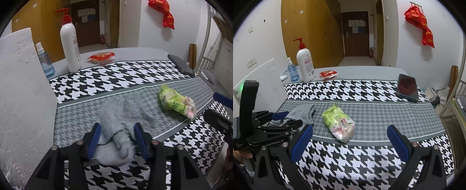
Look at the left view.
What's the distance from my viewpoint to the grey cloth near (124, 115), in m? It's about 0.146 metres away.
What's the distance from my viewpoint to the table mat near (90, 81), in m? It's about 0.203 metres away.
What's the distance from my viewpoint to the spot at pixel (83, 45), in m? It's about 2.922 metres away.
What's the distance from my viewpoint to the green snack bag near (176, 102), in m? It's about 0.123 metres away.
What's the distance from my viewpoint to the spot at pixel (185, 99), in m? It's about 0.128 metres away.
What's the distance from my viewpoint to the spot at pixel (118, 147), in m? It's about 0.109 metres away.
